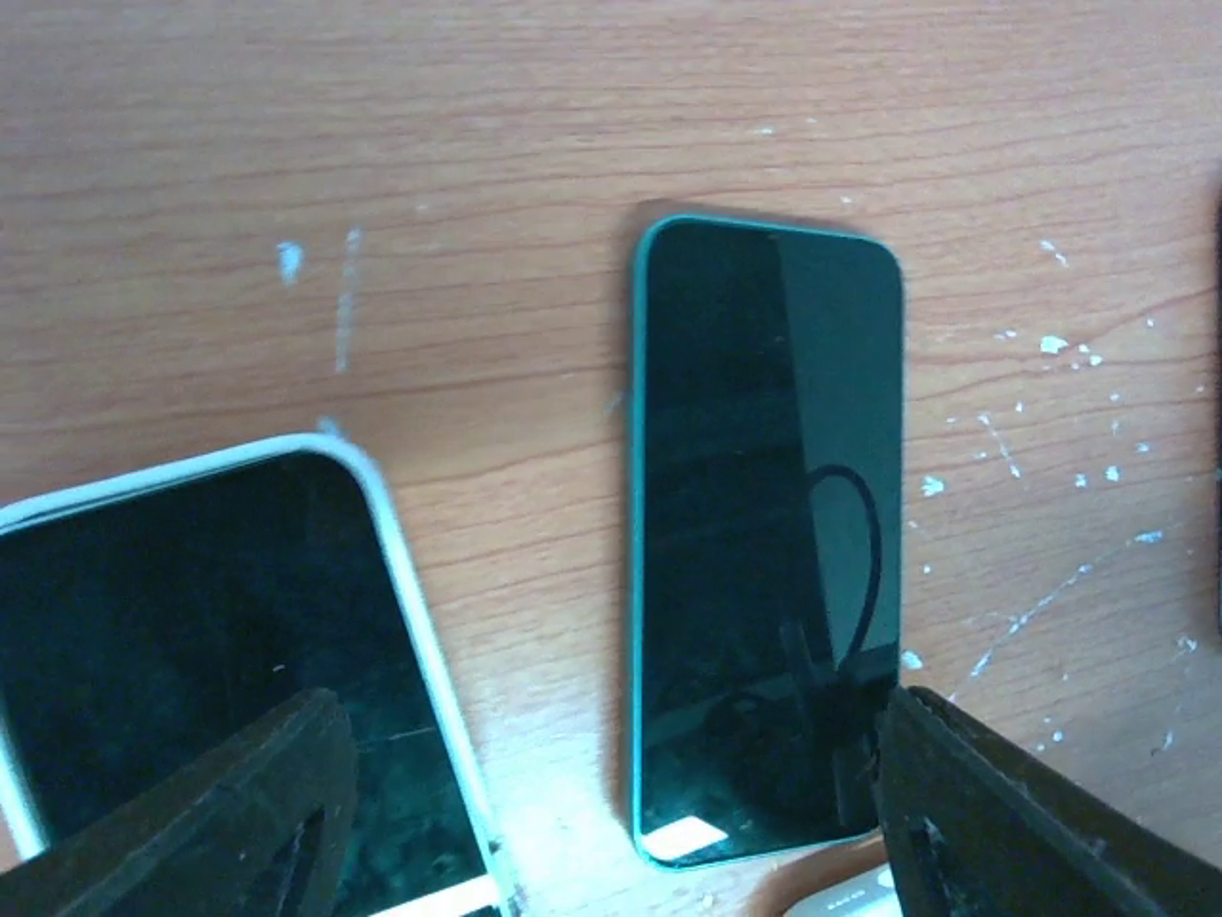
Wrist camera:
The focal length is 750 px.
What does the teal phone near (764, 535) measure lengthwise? 0.148 m or so.
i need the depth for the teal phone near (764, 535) 0.173 m.
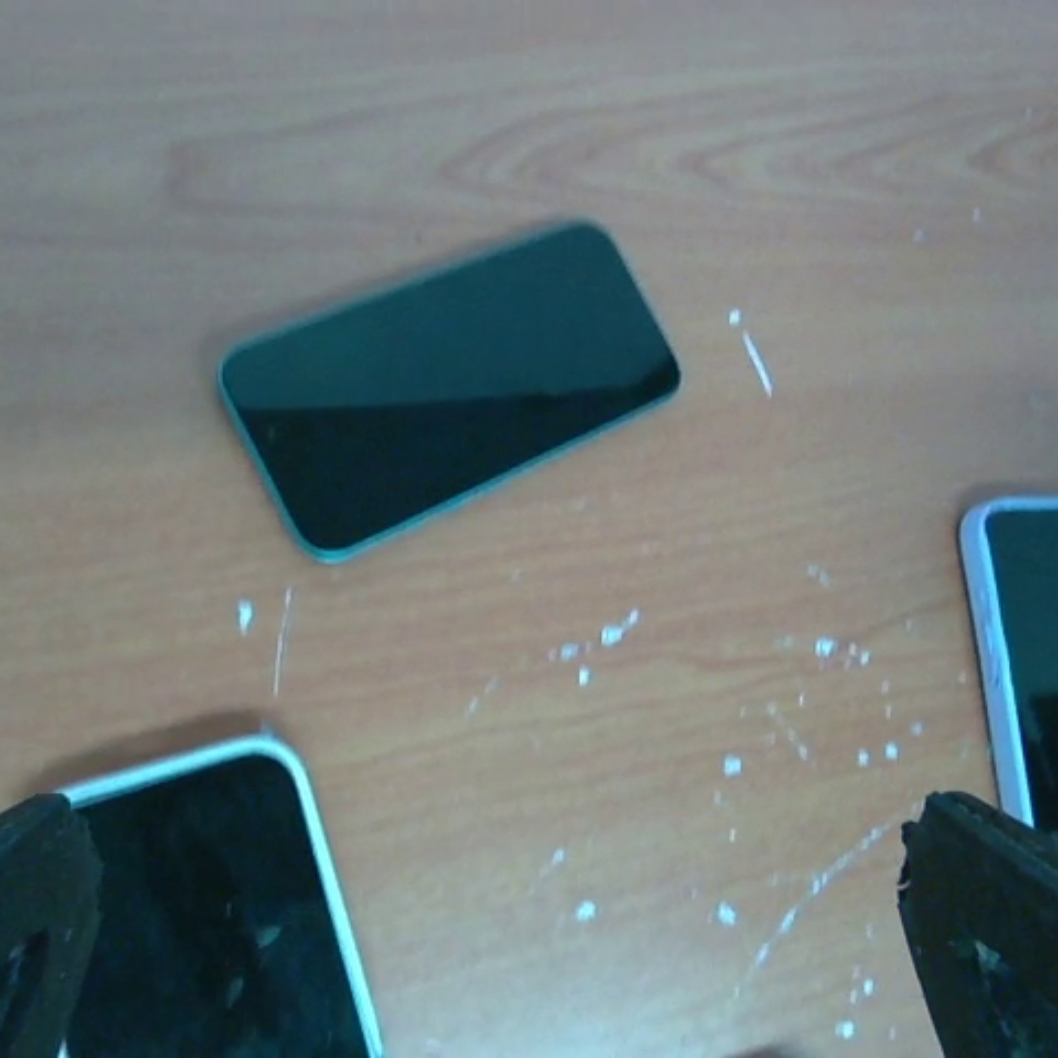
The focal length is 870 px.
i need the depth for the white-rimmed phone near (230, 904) 0.224 m.
